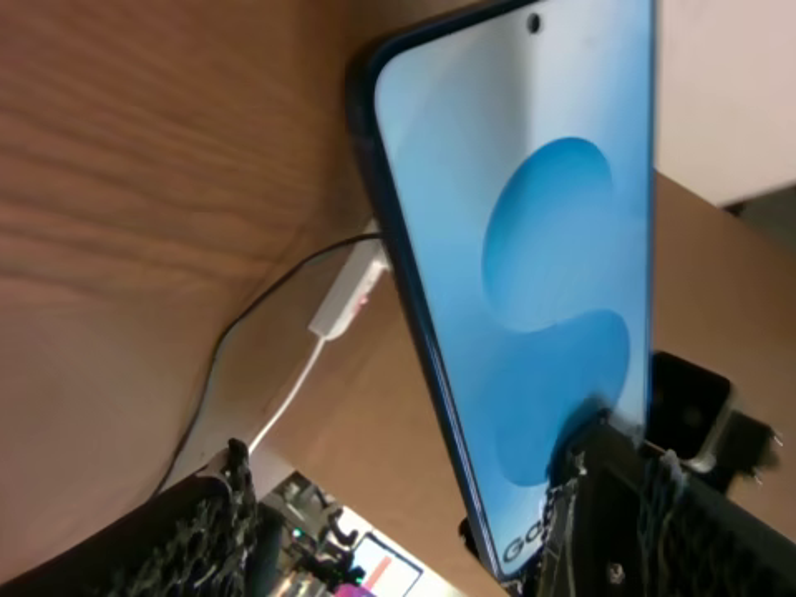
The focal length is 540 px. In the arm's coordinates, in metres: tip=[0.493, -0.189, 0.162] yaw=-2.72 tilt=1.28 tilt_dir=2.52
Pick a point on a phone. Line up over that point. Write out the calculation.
Phone: pixel (501, 97)
Spot straight below the gripper: left of the picture
Gap right in the picture ≈ 0.062 m
Gap up in the picture ≈ 0.013 m
Picture right, in the arm's axes = (cos(yaw), sin(yaw)) = (cos(-2.72), sin(-2.72)) = (-0.912, -0.409)
Picture up, in the arm's axes = (-sin(yaw), cos(yaw)) = (0.409, -0.912)
Move = gap right * picture right + gap up * picture up = 0.062 * (-0.912, -0.409) + 0.013 * (0.409, -0.912) = (-0.051, -0.037) m
Goal = tip + move = (0.493, -0.189) + (-0.051, -0.037) = (0.442, -0.226) m
Length of the move = sqrt((-0.051)^2 + (-0.037)^2) = 0.063 m
Already lined up (within 0.02 m)? 0.063 >= 0.02, so no
